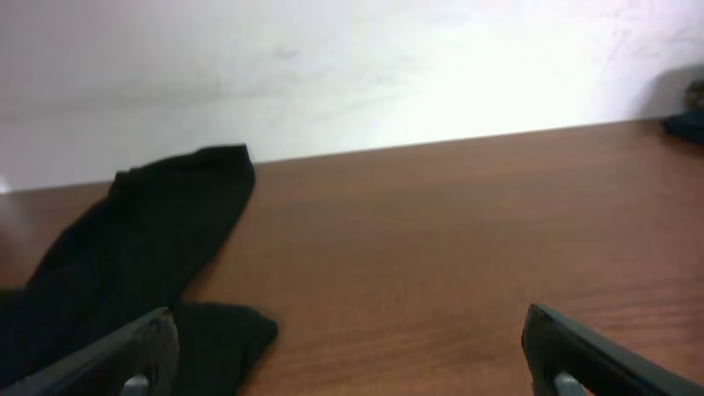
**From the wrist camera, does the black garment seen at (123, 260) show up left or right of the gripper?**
Left

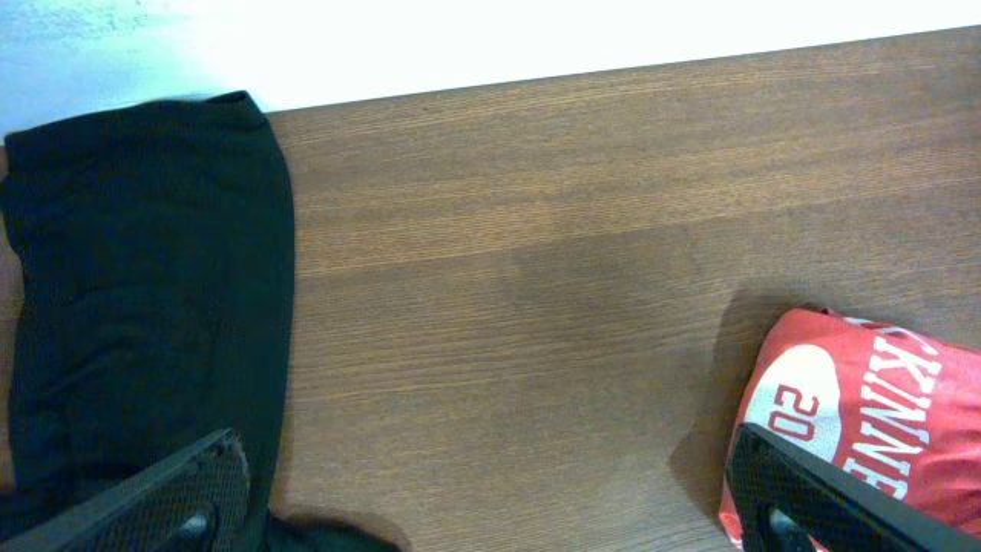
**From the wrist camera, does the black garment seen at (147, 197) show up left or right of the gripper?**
Left

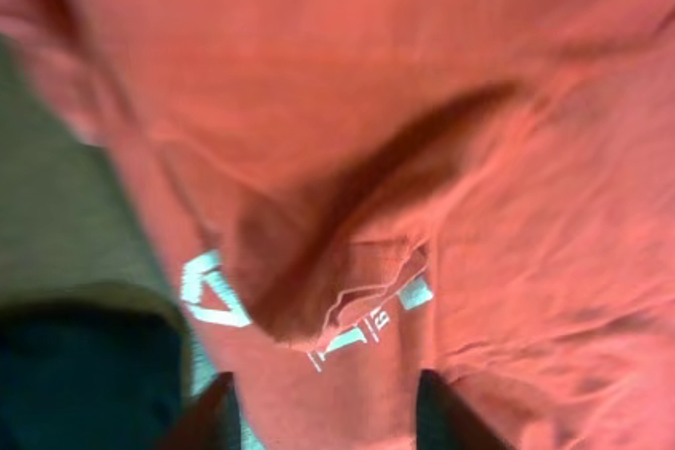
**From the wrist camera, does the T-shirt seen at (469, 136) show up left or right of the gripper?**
Right

